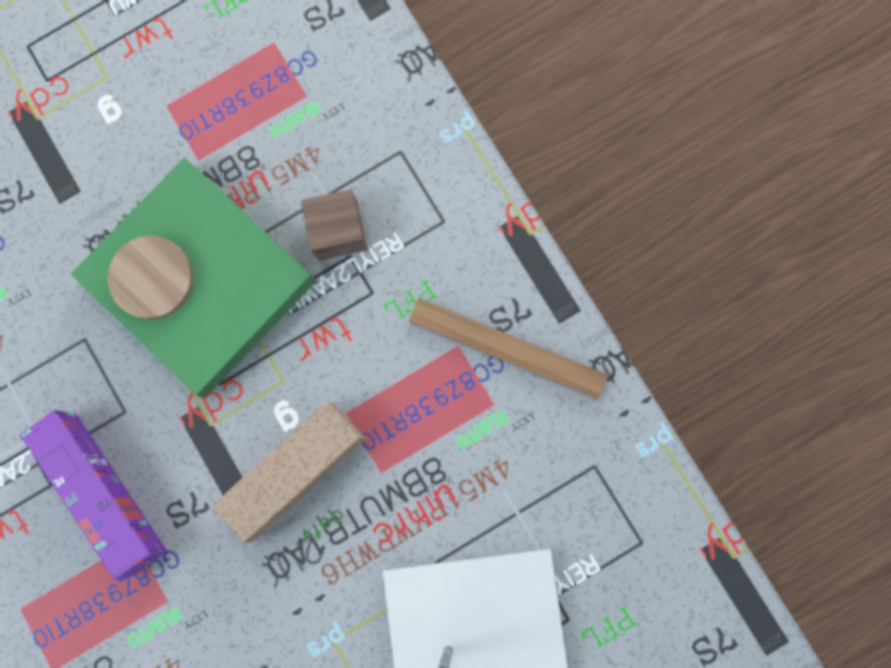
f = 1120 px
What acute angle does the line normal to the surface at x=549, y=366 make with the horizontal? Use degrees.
90°.
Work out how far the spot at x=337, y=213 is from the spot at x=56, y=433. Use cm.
18 cm.
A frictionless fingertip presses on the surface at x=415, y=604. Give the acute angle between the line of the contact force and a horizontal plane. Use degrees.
90°.
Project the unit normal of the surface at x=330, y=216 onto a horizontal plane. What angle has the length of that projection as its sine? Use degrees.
0°.
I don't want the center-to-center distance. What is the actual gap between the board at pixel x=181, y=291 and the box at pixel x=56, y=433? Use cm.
5 cm.
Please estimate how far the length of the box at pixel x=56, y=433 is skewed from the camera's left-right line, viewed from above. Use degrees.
54°.
